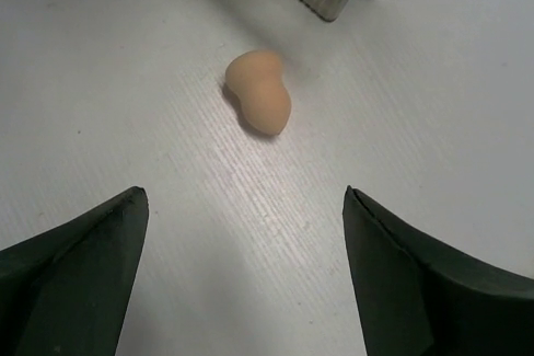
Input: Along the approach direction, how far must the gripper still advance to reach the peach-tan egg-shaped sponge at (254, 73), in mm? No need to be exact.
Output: 129 millimeters
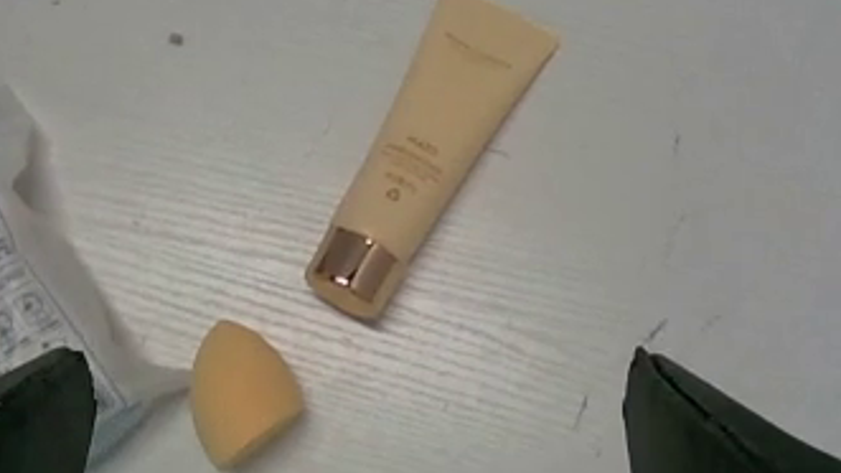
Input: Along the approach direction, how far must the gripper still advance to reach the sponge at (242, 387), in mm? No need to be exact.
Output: 112 millimeters
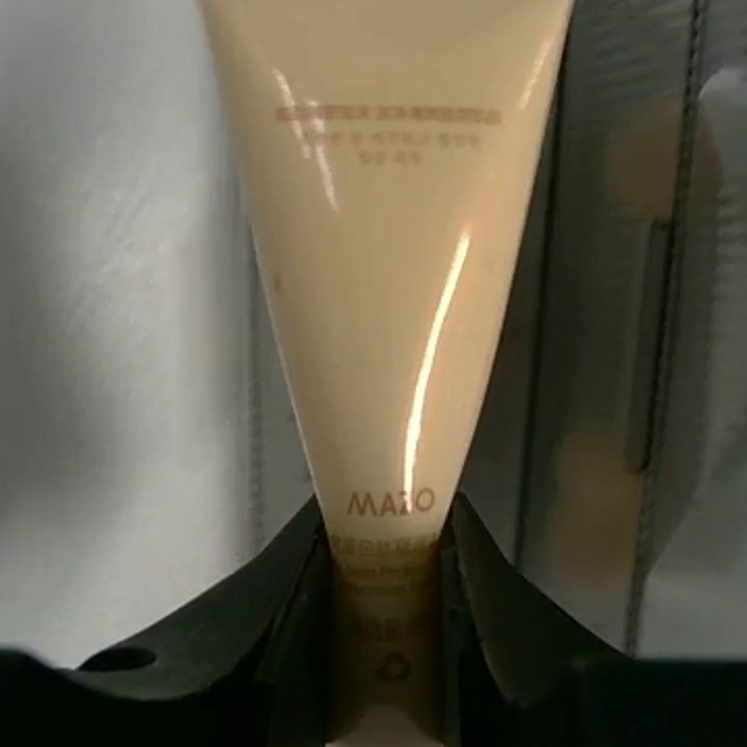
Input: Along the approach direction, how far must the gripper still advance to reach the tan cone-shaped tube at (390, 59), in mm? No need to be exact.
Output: 23 millimeters
